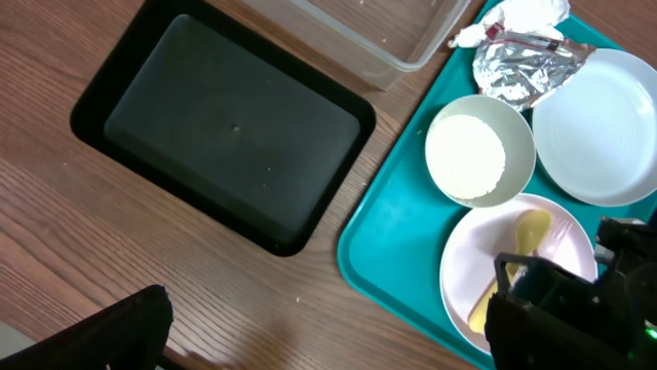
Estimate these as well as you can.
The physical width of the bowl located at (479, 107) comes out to 11.3cm.
